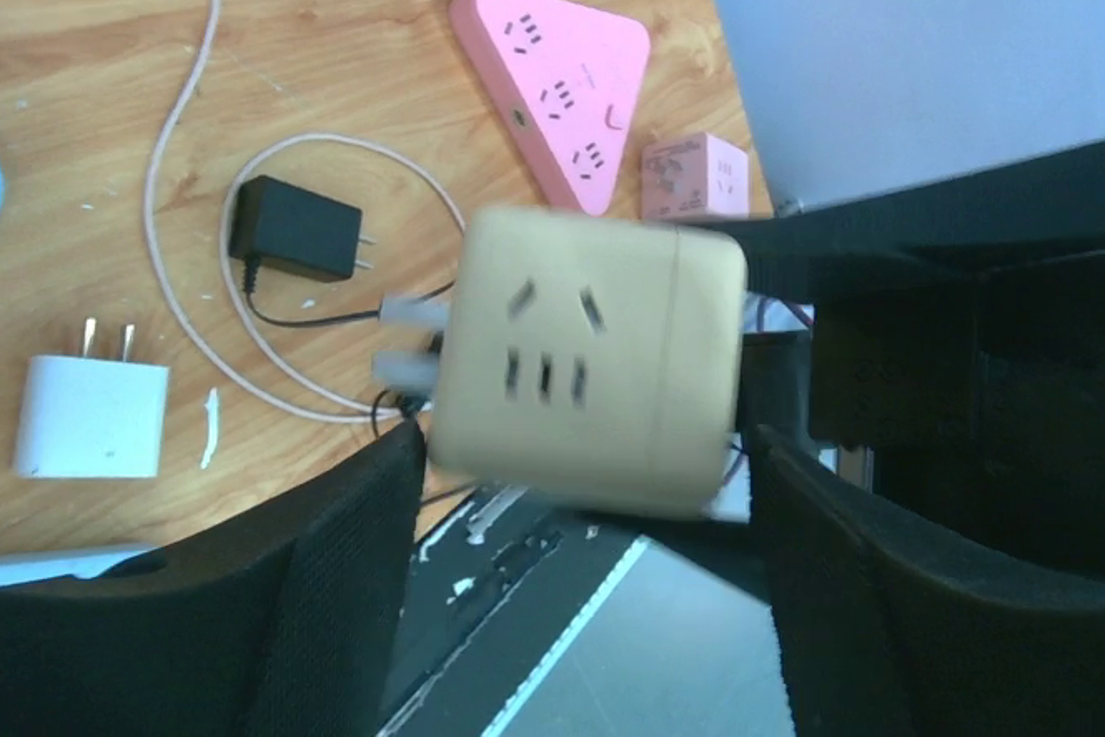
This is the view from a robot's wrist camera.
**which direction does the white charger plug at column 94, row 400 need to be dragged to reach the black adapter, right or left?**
right

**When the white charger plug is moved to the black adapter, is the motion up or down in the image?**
up

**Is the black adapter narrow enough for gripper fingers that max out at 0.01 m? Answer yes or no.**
No.

